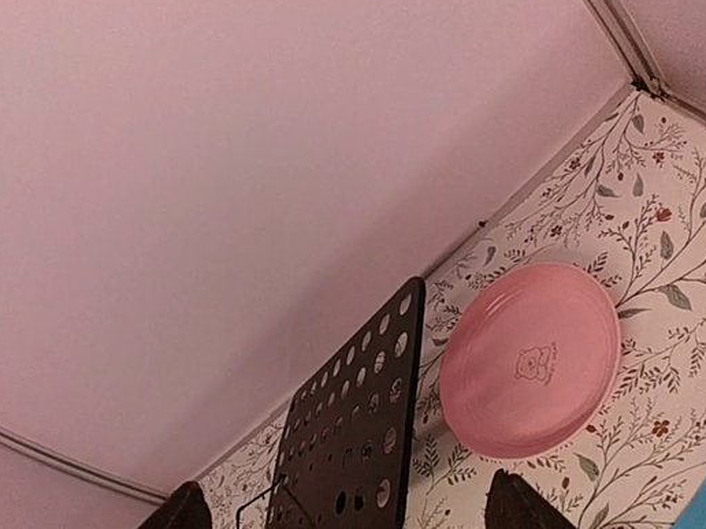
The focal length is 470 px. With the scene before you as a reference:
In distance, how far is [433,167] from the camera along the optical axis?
0.54 metres

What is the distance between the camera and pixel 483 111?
1.669ft

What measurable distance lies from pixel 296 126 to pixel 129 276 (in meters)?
0.30

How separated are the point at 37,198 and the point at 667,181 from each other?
0.71m

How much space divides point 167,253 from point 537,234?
1.462ft

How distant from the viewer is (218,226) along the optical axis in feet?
1.79

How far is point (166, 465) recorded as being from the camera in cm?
83.5

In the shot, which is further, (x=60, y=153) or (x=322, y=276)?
(x=322, y=276)

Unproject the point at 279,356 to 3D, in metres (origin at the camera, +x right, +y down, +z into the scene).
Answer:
(-0.110, 0.138, 0.688)

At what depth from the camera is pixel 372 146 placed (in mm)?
517

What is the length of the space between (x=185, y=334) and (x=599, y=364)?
53.4cm

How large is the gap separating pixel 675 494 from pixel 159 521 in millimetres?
354

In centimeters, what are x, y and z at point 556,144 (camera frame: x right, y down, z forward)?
(25.8, -15.2, 54.1)

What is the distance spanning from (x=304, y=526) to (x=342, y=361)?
0.638ft

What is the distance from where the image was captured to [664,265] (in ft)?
1.17

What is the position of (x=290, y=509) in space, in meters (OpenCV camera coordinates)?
(-0.074, 0.294, 0.505)

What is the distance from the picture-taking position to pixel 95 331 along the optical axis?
61.2 centimetres

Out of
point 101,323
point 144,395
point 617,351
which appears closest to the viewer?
point 617,351

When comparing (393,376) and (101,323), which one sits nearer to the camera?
(393,376)

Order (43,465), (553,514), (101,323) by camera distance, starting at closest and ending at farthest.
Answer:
1. (553,514)
2. (101,323)
3. (43,465)

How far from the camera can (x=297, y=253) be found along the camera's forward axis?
58.7cm

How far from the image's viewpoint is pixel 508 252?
52.4cm

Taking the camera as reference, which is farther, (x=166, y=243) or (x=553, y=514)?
(x=166, y=243)
